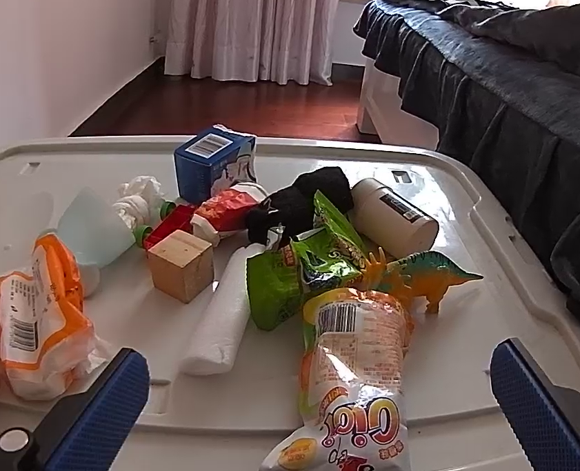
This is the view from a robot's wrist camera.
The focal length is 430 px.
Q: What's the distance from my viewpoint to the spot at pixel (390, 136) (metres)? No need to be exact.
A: 1.11m
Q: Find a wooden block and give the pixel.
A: (178, 265)
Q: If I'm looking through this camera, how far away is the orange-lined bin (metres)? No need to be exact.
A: I can't tell, because I don't see any orange-lined bin.
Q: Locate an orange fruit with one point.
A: I can't answer that: there isn't an orange fruit in the photo.
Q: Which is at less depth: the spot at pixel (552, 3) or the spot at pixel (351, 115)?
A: the spot at pixel (351, 115)
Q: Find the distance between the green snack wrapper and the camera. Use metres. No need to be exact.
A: 0.27m
